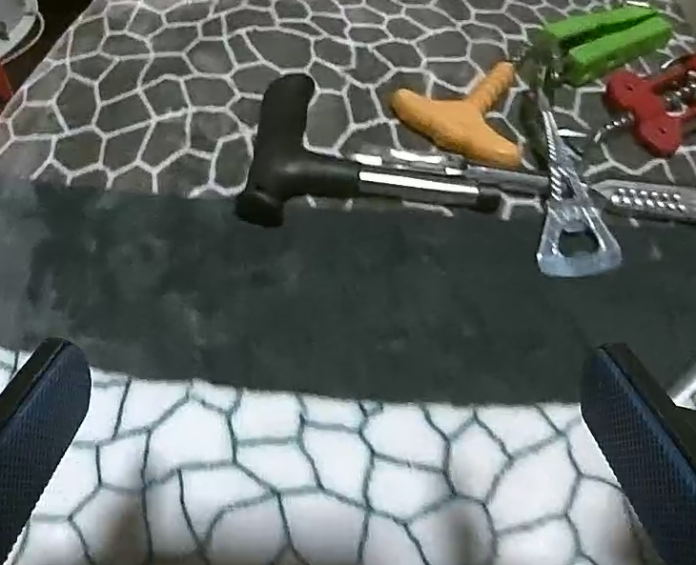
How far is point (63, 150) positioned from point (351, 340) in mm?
186

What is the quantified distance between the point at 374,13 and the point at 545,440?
28.7cm

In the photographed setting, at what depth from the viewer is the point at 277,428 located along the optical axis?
0.22 metres

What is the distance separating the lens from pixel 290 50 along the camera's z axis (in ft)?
1.10

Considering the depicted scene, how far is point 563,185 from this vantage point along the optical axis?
0.28m

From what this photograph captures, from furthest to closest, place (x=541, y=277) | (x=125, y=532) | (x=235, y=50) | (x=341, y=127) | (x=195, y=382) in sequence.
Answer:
1. (x=235, y=50)
2. (x=341, y=127)
3. (x=541, y=277)
4. (x=195, y=382)
5. (x=125, y=532)

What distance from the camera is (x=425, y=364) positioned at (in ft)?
0.78

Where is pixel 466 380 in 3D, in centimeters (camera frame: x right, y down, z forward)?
(4.8, 4.1, 23.4)

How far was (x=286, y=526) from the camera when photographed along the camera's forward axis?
0.20 meters

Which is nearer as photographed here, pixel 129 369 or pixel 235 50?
pixel 129 369

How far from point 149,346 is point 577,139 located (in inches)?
9.74

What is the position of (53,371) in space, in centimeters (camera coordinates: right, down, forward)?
(-5.3, 1.8, 9.7)

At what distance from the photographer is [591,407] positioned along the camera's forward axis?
0.11 metres

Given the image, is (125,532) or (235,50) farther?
(235,50)

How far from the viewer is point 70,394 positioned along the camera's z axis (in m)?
0.10

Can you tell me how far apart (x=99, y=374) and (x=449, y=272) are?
157 millimetres

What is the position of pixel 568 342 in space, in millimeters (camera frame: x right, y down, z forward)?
(95, 29, 244)

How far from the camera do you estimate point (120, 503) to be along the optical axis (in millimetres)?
200

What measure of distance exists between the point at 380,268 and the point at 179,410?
0.11 m

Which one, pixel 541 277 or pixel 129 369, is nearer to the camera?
pixel 129 369

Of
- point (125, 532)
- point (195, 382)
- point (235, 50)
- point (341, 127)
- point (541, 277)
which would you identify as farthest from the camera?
point (235, 50)

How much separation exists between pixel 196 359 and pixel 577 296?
16.9 centimetres

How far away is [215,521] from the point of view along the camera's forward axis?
0.20 m
